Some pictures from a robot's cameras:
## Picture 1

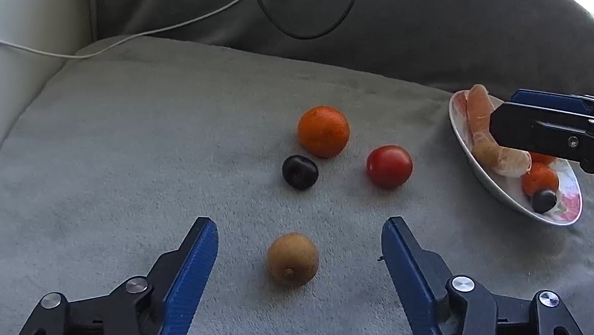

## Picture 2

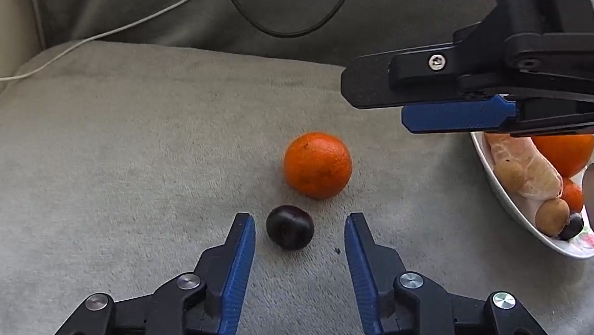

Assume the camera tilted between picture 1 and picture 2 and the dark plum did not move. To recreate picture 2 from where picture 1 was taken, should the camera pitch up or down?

Up

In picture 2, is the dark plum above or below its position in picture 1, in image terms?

Below

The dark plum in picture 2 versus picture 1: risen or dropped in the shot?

Dropped

